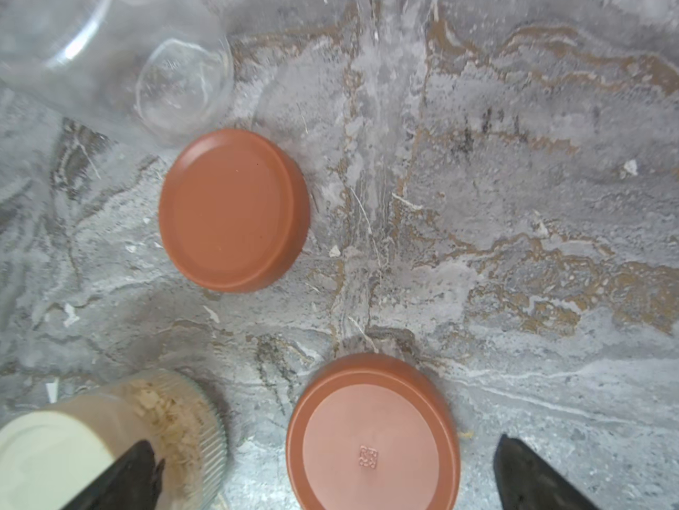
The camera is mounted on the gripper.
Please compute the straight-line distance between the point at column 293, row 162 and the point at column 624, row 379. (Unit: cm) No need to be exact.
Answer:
around 19 cm
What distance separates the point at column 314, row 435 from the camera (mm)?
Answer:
around 170 mm
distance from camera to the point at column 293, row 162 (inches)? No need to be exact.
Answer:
around 8 in
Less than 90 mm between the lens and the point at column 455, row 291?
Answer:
no
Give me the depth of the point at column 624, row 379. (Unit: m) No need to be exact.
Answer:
around 0.16 m
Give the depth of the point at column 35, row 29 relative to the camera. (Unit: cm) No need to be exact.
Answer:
around 12 cm
